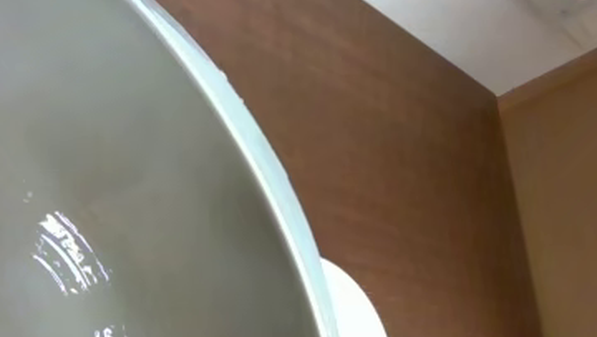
camera-to-pixel (513, 29) distance:
710 mm
closer to viewer pixel (513, 249) vs pixel (332, 24):
pixel (332, 24)
pixel (232, 20) vs pixel (490, 324) nearer:
pixel (232, 20)
pixel (340, 43) depth estimate:
595 mm
pixel (529, 205) depth:
711 mm
point-to-point distance pixel (529, 205)–pixel (490, 324):
201 mm
